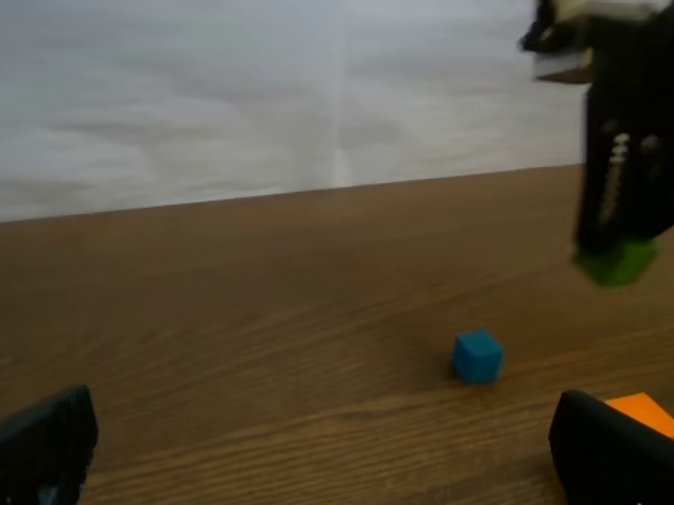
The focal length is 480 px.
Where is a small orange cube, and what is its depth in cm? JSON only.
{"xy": [645, 404], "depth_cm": 25.3}
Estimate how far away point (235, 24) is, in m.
0.55
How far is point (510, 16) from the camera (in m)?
0.65
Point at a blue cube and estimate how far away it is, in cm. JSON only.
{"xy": [476, 354], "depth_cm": 34.6}
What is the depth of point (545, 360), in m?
0.38
